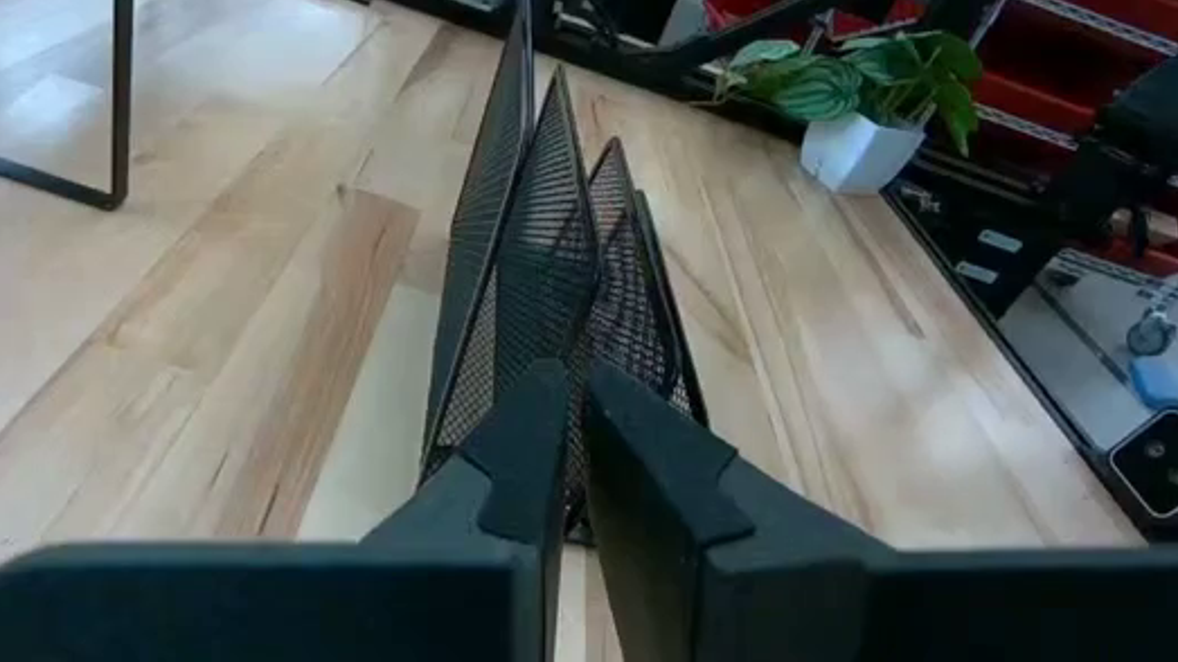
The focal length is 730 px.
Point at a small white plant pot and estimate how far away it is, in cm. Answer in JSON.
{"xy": [857, 151], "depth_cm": 66.0}
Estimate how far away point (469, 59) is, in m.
0.580
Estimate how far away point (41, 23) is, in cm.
40.6
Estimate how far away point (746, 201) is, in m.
0.586
